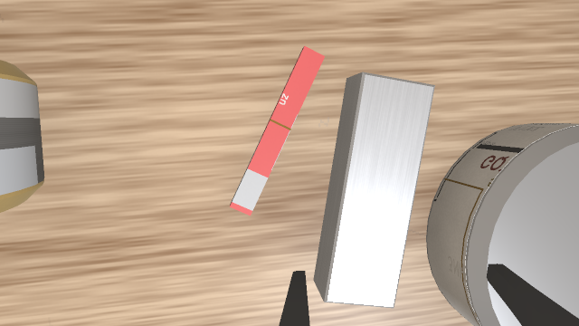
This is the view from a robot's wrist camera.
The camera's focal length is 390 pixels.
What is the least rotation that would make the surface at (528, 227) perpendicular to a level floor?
~90 deg
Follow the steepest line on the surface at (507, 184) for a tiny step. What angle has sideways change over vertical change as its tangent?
~45 deg
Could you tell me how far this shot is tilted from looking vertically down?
~10 deg
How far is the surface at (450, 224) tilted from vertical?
~0 deg
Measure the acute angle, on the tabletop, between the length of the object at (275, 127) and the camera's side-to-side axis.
~65 deg
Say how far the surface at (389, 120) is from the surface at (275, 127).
~4cm
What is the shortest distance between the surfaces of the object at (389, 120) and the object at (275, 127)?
~1cm
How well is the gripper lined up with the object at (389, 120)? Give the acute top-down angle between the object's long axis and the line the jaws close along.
~79 deg
